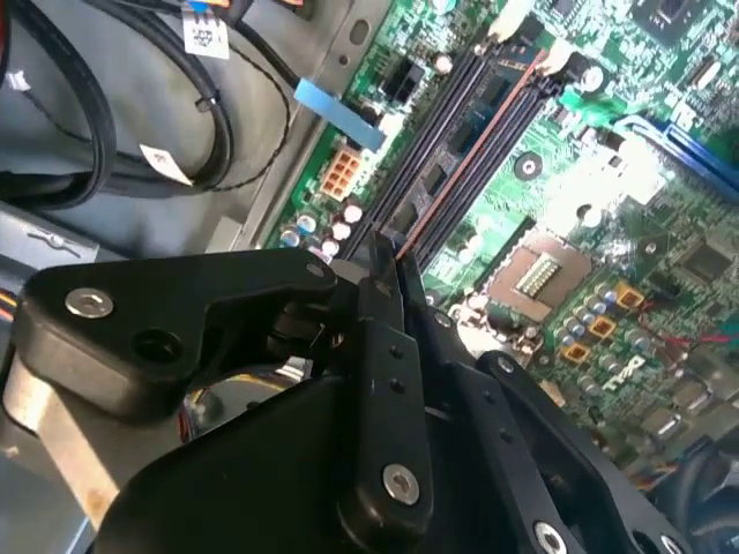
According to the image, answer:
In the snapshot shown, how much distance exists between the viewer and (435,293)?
21.7 cm

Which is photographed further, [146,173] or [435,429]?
[146,173]

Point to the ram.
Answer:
(473, 151)

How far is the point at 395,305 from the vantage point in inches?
4.84

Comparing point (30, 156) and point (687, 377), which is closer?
point (30, 156)

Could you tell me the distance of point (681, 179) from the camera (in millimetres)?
194

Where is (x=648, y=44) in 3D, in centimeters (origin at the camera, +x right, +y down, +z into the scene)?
(10.4, -8.6, 16.8)

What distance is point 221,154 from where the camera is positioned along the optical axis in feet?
0.62

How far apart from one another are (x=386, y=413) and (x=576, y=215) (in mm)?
163

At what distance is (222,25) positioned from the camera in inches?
5.67

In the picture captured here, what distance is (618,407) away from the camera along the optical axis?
0.849 feet

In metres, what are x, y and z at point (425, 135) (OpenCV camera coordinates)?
(0.022, -0.054, 0.176)

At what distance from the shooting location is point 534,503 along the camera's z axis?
0.221 feet

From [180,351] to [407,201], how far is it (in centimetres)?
13.4

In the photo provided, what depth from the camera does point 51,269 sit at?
0.07 m

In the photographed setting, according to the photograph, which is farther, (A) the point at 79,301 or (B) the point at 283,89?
(B) the point at 283,89

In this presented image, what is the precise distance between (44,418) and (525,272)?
7.51 inches

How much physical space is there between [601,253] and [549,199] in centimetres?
4.0
